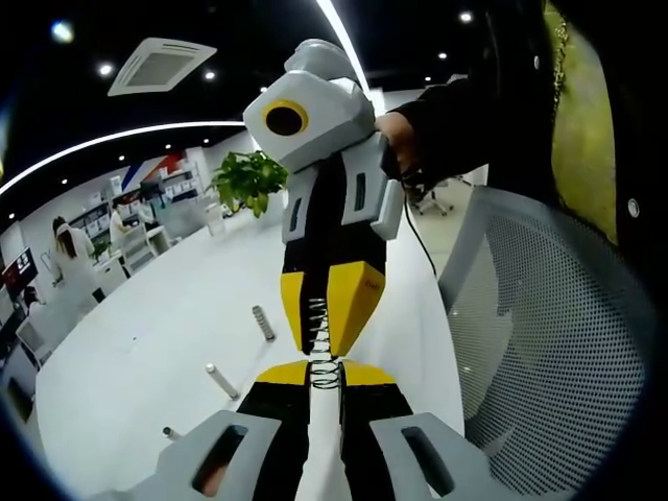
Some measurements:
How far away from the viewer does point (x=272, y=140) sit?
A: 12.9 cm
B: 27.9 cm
A

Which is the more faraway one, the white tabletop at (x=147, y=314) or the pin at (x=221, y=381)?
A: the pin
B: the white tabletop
B

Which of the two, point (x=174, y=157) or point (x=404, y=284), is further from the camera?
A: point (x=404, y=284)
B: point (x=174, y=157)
B

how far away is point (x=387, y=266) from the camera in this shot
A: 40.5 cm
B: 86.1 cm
A

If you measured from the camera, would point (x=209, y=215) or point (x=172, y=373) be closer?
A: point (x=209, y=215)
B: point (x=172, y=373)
B

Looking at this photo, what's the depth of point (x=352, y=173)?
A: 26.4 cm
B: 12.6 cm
B

